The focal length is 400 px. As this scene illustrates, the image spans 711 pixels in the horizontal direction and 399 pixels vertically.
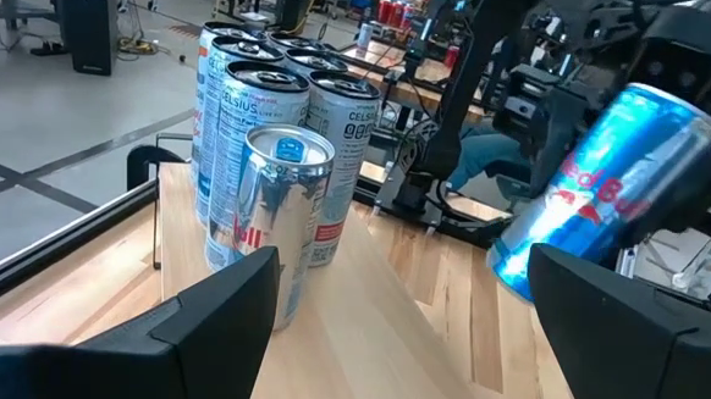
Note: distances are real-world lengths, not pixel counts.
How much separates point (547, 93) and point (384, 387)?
23.6cm

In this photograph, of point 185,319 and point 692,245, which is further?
point 692,245

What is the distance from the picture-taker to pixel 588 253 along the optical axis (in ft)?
0.72

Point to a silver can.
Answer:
(285, 212)

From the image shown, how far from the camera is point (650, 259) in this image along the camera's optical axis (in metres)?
2.89

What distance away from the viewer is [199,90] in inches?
13.35

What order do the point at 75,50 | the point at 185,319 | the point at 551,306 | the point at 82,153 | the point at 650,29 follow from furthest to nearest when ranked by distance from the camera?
1. the point at 75,50
2. the point at 82,153
3. the point at 650,29
4. the point at 551,306
5. the point at 185,319

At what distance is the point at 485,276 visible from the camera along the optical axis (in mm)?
663

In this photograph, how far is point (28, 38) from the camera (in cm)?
341.9

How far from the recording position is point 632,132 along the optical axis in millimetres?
209

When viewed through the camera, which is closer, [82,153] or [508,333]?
[508,333]

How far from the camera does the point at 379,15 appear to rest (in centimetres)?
213.0

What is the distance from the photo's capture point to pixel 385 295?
1.132 ft

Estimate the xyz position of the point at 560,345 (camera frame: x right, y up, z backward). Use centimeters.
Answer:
(4.7, -3.4, -8.9)

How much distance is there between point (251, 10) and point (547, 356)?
19.433 ft

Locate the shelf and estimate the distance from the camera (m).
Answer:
(389, 304), 0.337 m

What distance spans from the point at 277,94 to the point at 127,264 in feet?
1.23

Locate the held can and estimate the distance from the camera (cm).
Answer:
(596, 182), 21.6 cm

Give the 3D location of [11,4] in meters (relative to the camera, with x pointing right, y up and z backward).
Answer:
(-2.795, 1.590, -3.267)

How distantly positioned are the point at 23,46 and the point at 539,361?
14.281 ft
